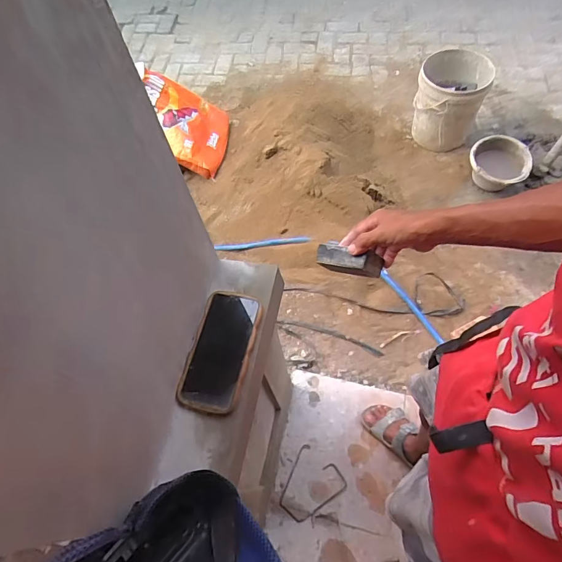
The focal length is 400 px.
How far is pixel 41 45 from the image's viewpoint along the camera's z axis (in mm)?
231

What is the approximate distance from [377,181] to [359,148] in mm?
183

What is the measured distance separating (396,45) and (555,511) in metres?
2.423

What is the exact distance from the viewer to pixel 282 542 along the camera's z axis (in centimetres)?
114.1

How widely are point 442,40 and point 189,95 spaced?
134.7cm

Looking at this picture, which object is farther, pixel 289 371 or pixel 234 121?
pixel 234 121

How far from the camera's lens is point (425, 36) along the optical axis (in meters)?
2.182

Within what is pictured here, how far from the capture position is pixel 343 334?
1401 millimetres

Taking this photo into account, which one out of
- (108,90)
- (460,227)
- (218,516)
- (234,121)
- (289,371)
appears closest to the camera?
(108,90)

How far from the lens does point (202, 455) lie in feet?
1.641

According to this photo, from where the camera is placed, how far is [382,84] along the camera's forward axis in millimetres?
2042

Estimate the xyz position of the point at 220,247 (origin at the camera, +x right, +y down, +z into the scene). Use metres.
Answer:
(-0.246, -0.139, 1.635)

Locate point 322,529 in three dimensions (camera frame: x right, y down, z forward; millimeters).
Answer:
(112, 671, 1146)

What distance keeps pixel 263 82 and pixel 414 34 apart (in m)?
0.897

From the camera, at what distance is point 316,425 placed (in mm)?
1266

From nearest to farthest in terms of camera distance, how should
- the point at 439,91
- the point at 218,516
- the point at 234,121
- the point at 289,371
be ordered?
1. the point at 218,516
2. the point at 289,371
3. the point at 439,91
4. the point at 234,121

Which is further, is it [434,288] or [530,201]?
[434,288]

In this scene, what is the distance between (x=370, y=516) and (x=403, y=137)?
5.123 ft

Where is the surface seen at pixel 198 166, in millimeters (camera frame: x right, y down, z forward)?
(-376, -525, 1806)

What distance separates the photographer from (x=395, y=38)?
7.148 feet

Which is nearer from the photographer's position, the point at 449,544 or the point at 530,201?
the point at 530,201

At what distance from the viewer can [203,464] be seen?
0.496m

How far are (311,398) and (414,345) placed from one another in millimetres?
391
